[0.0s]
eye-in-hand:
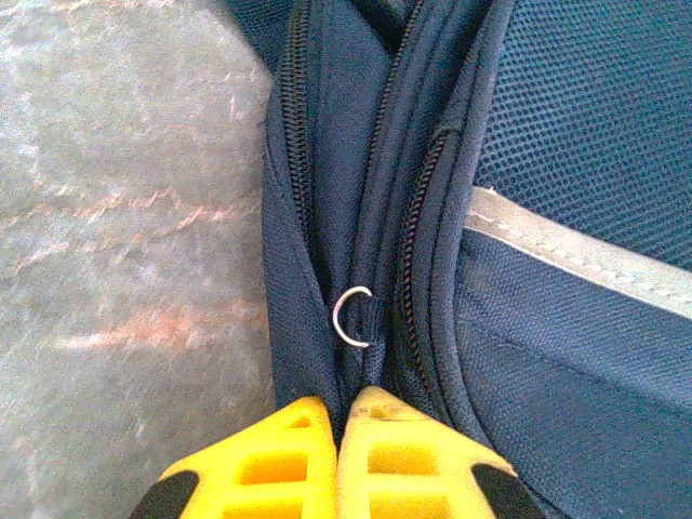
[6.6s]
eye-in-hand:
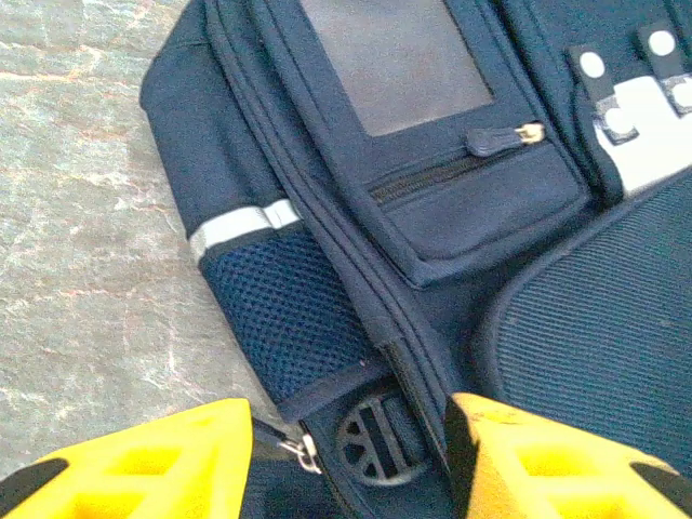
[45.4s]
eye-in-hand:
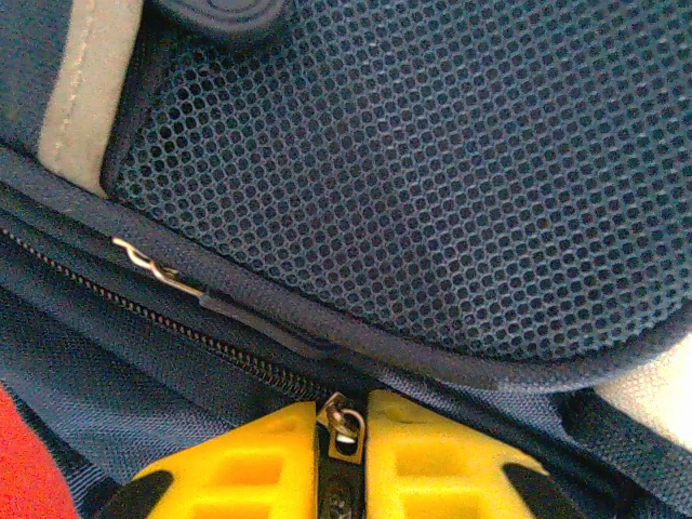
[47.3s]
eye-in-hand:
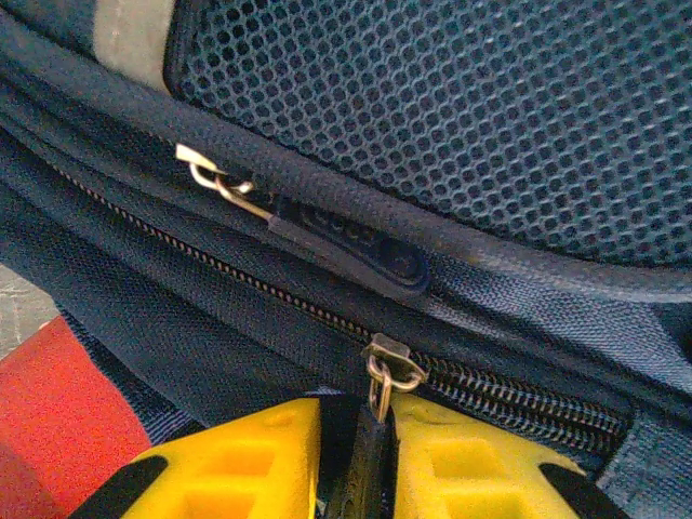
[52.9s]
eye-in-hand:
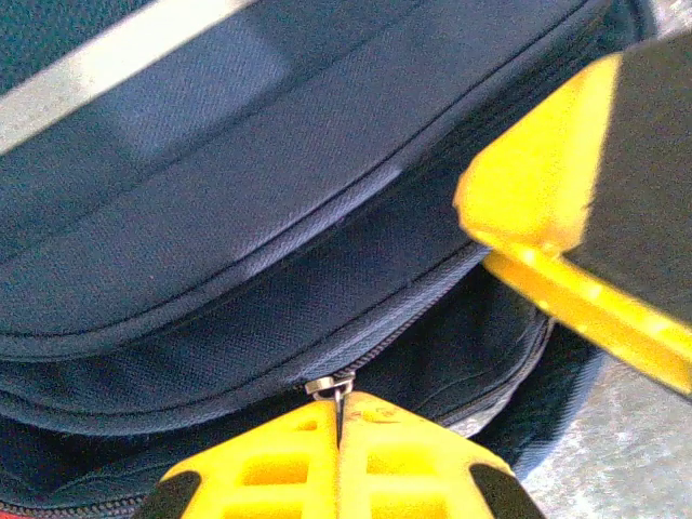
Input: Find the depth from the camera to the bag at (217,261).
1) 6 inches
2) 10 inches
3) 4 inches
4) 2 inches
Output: 3
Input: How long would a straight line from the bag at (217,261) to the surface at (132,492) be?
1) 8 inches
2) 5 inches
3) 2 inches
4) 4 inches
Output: 3
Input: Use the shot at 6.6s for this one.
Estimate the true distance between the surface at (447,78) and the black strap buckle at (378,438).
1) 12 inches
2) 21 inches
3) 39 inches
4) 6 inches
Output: 4
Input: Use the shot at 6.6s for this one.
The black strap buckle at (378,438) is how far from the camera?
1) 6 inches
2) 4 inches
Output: 1
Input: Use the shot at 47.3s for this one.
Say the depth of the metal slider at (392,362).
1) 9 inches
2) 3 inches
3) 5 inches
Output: 2
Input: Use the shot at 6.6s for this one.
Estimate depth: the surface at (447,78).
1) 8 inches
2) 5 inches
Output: 1
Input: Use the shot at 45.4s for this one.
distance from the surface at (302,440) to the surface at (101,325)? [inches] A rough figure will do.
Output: 2 inches
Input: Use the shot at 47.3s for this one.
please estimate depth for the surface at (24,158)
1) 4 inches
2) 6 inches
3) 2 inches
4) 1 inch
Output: 1
